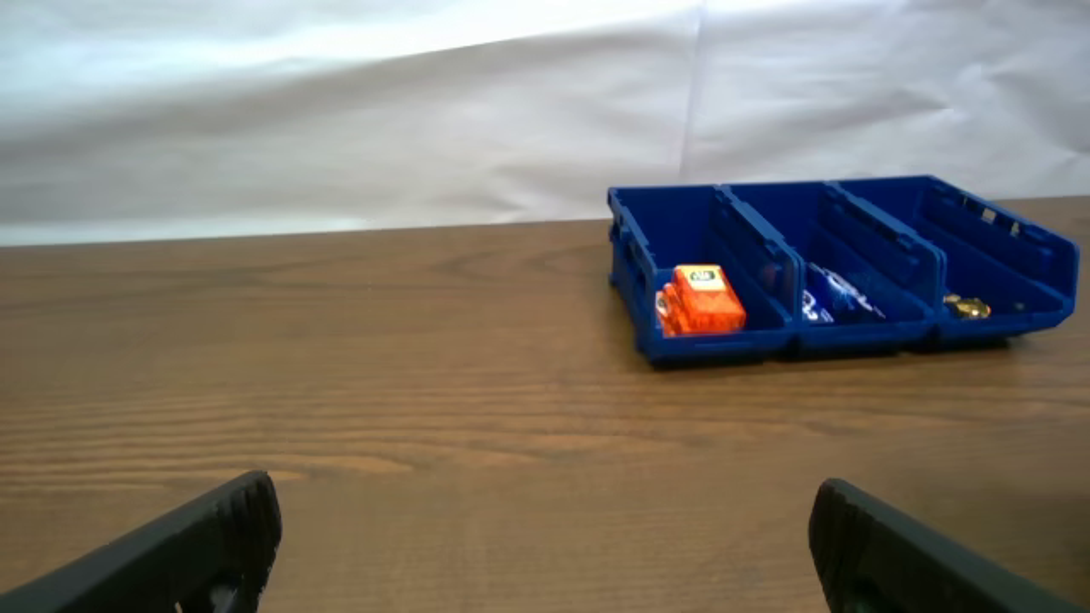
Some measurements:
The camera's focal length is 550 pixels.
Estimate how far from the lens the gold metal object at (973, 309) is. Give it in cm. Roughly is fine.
about 42 centimeters
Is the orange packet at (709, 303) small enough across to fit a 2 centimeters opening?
no
